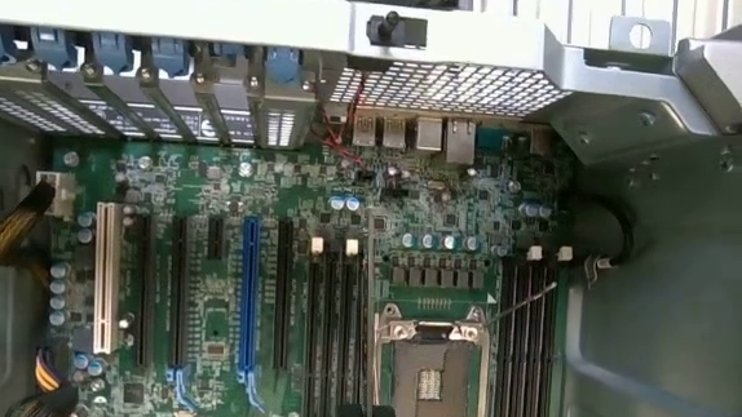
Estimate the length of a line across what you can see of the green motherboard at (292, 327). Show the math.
Physical span ~ 27.0 cm
Endpoints: (49, 335), (490, 321)
Span in pixels = sqrt((490 - 49)**2 + (335 - 321)**2) = 441 px
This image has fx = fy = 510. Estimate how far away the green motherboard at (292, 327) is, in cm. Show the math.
Distance from the camera = focal length * physical span / span in pixels = 510 * 27.0 / 441 = 31.2 cm
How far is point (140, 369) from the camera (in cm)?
30.4
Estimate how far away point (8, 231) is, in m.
0.227
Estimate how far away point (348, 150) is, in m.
0.311
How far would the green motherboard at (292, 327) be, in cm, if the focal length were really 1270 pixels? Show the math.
Distance from the camera = focal length * physical span / span in pixels = 1270 * 27.0 / 441 = 77.8 cm
